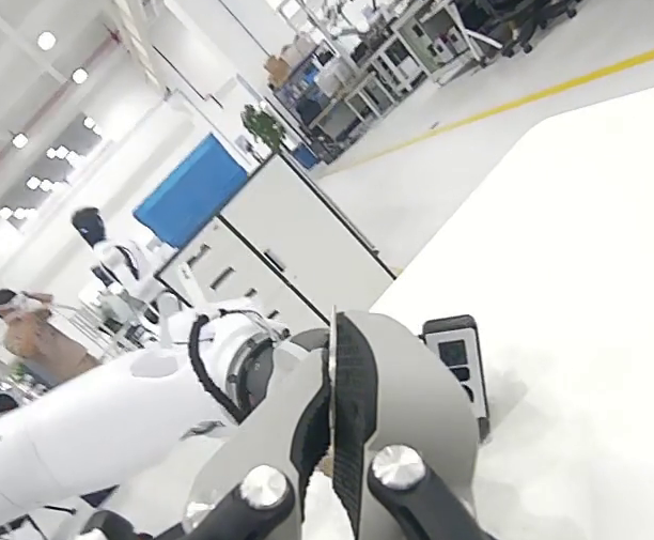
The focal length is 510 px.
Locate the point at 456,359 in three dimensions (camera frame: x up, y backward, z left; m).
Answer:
(-0.055, -0.317, -0.084)

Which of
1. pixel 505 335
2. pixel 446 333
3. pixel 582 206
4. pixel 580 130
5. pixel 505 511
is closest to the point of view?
pixel 505 511

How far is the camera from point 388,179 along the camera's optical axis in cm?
445.7

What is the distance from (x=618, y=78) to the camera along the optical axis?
2.54m

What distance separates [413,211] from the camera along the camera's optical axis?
11.020 ft

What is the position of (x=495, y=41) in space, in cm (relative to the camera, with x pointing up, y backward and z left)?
(200.5, -479.3, -150.0)

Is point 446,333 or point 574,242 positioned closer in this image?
point 446,333

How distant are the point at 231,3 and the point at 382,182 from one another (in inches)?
89.15

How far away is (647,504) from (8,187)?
676.2 centimetres

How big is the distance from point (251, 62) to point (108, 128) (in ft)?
6.56

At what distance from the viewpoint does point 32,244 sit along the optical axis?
5.57 m

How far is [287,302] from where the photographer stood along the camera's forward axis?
7.626 feet

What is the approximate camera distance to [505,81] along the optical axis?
398.9cm

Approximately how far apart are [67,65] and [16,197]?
1594 millimetres

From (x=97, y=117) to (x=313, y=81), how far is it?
8.251 feet

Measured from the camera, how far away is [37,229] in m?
5.60

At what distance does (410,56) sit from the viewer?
6.12m

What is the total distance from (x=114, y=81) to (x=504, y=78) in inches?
169.36

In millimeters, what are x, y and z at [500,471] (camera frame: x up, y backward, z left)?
(-115, -287, -104)

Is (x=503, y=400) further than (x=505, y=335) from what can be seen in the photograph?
No

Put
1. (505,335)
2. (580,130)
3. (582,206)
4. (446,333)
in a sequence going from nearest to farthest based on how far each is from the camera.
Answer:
(446,333) → (505,335) → (582,206) → (580,130)

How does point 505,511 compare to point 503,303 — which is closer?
point 505,511

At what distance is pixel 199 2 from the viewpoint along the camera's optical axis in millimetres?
5041
